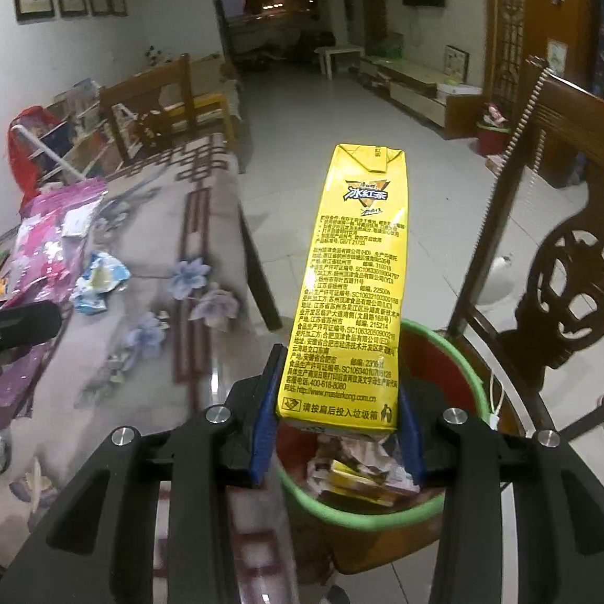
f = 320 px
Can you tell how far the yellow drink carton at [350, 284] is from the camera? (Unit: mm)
Close to 112 millimetres.
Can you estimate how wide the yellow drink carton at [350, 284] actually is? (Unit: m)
The yellow drink carton at [350, 284]: about 0.04 metres.
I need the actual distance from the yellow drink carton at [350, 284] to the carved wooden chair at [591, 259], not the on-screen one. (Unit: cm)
About 39 centimetres.
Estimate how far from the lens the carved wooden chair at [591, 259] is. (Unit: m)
About 0.32 metres from the camera.
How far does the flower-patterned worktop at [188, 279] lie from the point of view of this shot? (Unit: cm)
Close to 36 centimetres.
